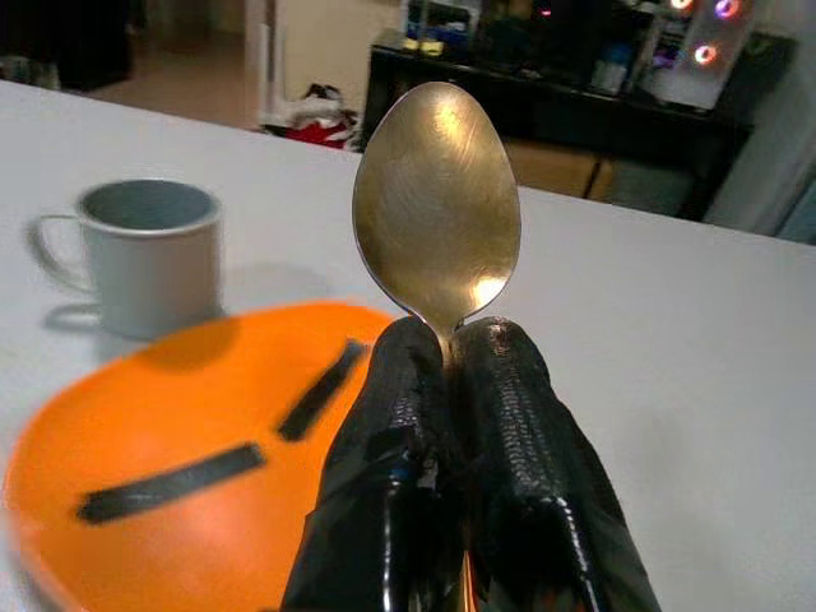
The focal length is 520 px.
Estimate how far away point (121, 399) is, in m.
0.27
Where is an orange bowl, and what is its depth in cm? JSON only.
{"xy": [208, 392], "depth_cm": 28.6}
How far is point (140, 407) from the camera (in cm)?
26.7
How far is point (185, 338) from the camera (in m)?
0.31
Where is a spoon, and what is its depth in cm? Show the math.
Position in the image: (437, 219)
Edge pixels: (373, 135), (508, 279)
Size in pixels = sqrt((508 - 373)^2 + (279 - 135)^2) = 197 px
True size: about 4.7 cm
Distance from the camera = focal length * true size / size in pixels = 520 * 4.7 / 197 = 12.4 cm
